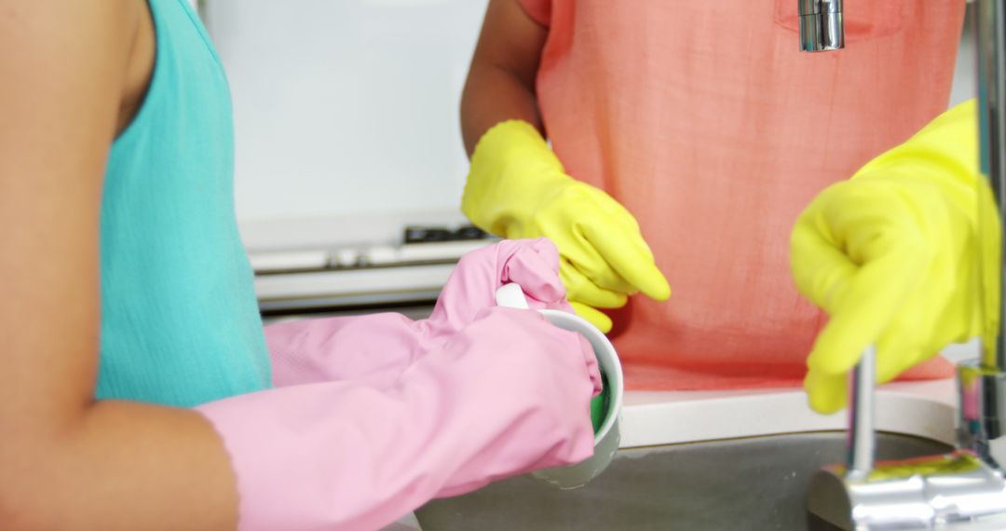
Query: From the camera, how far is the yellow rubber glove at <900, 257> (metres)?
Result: 0.743 metres
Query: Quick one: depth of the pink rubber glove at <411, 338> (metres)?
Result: 1.066 metres
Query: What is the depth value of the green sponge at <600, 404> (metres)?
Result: 1.021 metres
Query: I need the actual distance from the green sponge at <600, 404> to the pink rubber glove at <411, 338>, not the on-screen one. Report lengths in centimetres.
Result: 15.0 centimetres
